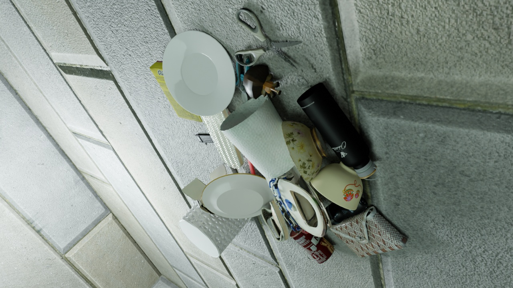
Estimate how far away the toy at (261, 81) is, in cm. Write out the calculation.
Endpoints: (242, 82), (278, 82)
Physical size ≈ 7.7 cm
Apparent size = 278 − 242 = 36 px
Focal length ≈ 370 px
Depth = focal length × physical size ÷ apparent size = 370 × 7.7 ÷ 36 = 79.1 cm
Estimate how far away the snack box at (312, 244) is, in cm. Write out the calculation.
Endpoints: (291, 230), (323, 262)
Physical size ≈ 13.5 cm
Apparent size = √((323 − 291)² + (262 − 230)²) = 45 px
Depth = focal length × physical size ÷ apparent size = 370 × 13.5 ÷ 45 = 111.0 cm
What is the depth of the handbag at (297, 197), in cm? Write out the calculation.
Endpoints: (284, 172), (321, 237)
Physical size ≈ 18.2 cm
Apparent size = √((321 − 284)² + (237 − 172)²) = 75 px
Depth = focal length × physical size ÷ apparent size = 370 × 18.2 ÷ 75 = 89.8 cm
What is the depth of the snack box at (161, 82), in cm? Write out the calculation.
Endpoints: (155, 62), (196, 121)
Physical size ≈ 20.1 cm
Apparent size = √((196 − 155)² + (121 − 62)²) = 72 px
Depth = focal length × physical size ÷ apparent size = 370 × 20.1 ÷ 72 = 103.3 cm
